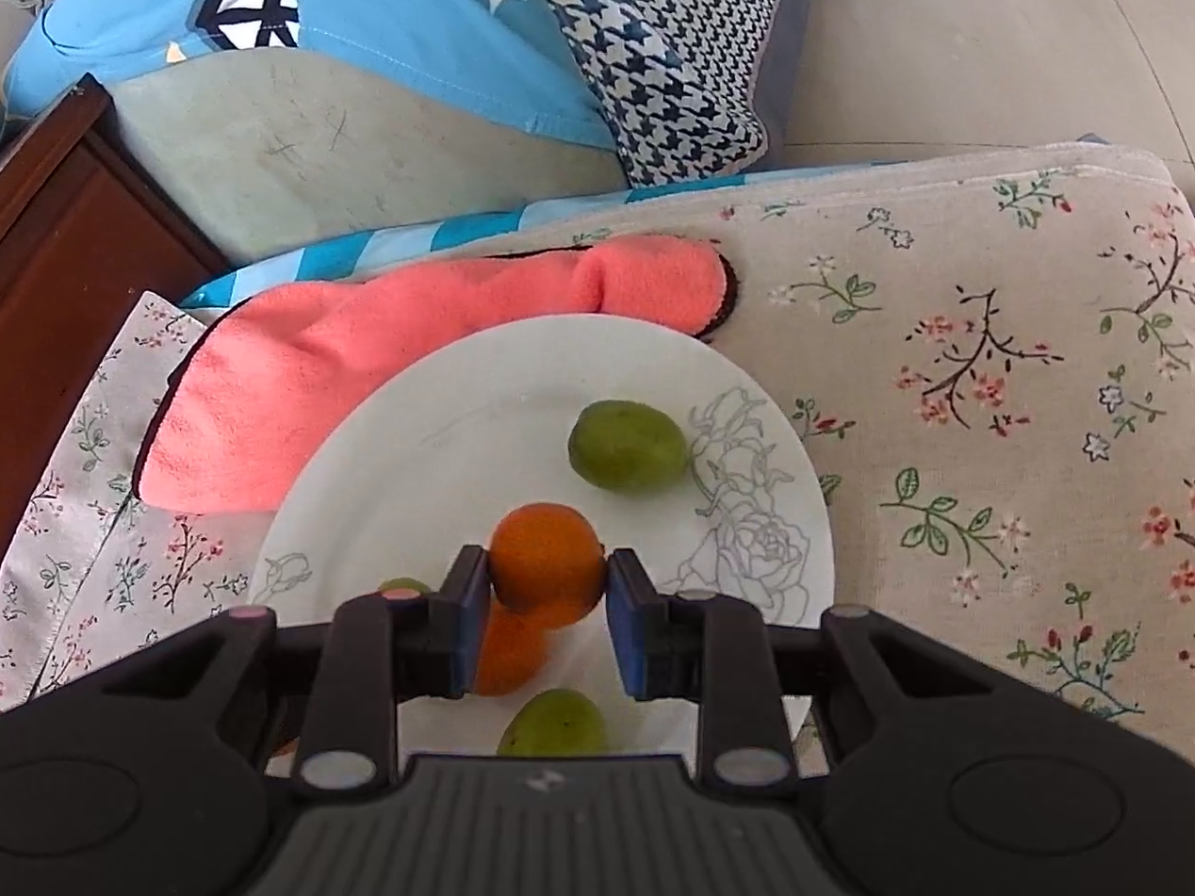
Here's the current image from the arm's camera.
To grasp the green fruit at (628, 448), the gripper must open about 36mm.
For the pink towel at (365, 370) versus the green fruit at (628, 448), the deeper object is the pink towel.
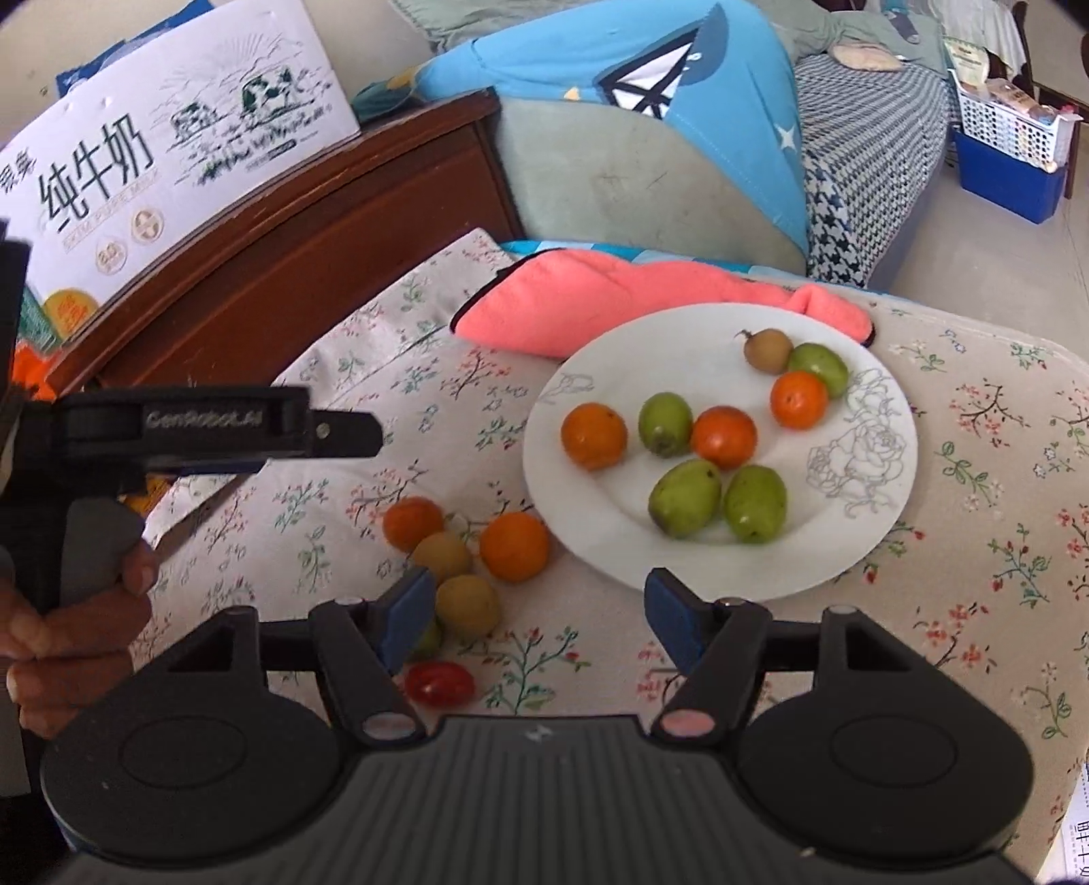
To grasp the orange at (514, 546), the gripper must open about 32mm.
